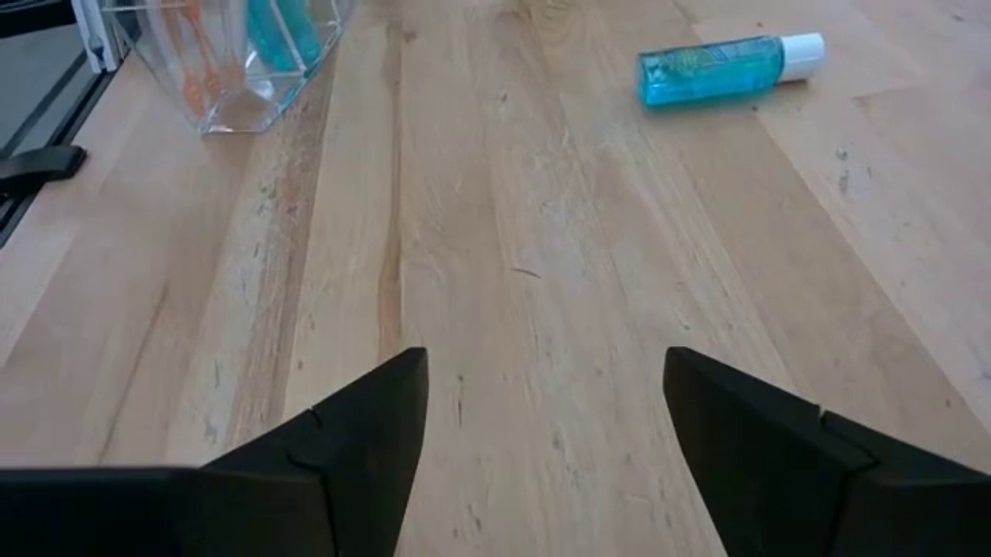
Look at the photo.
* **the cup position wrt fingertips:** 175 mm to the left, 70 mm up, 234 mm forward.
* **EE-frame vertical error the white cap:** 74 mm up.
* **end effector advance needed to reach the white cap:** 184 mm.
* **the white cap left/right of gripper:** Right.
